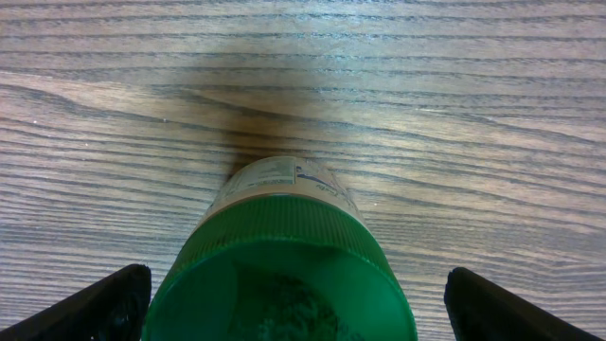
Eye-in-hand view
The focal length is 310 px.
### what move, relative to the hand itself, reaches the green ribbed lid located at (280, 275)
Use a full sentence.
My fingers reach the green ribbed lid located at (280, 275) once I move 0.2in to the left, 0.8in up and 0.7in back.

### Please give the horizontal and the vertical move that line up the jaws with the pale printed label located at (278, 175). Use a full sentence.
Centering the claw on the pale printed label located at (278, 175) means moving it 0.3in to the left and 0.9in up.

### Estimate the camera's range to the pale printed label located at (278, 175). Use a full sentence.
The camera is separated from the pale printed label located at (278, 175) by 4.4in.

